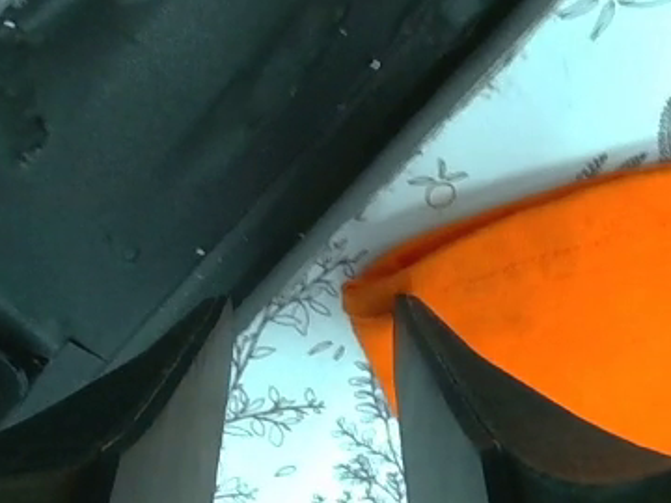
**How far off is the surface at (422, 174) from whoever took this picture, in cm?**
Roughly 14.8 cm.

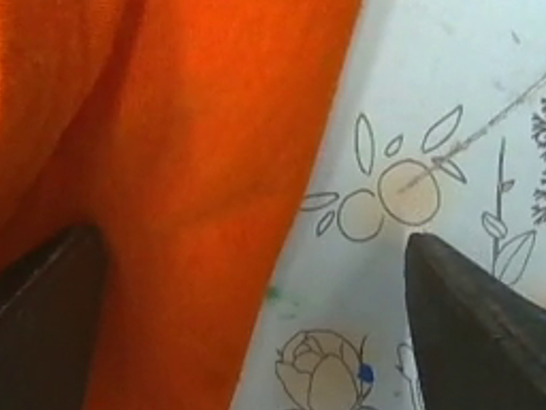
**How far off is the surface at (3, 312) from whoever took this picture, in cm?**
Roughly 10.2 cm.

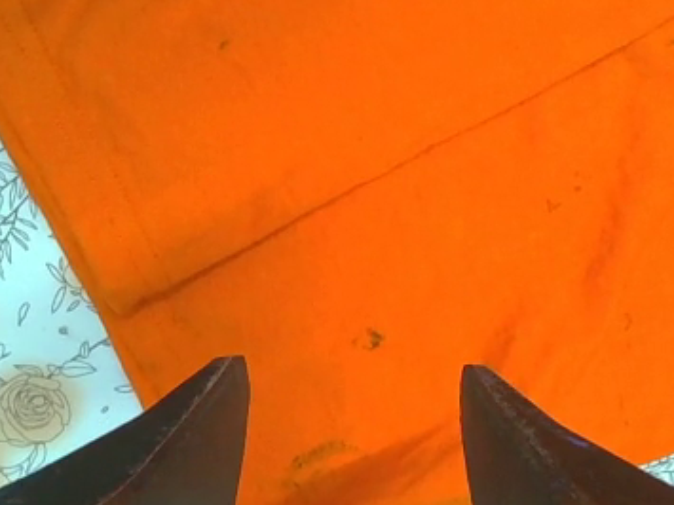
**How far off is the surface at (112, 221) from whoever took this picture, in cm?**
Roughly 24.4 cm.

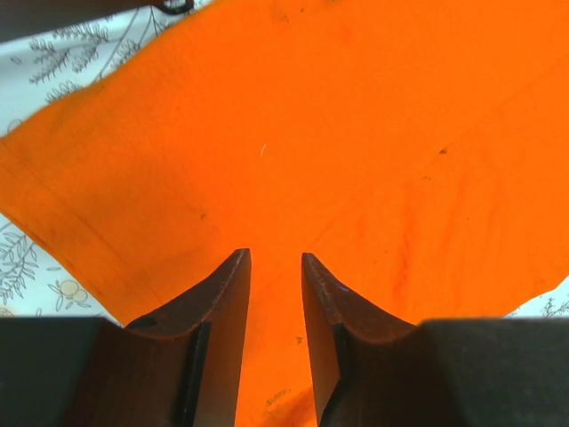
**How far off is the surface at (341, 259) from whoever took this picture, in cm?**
Roughly 23.0 cm.

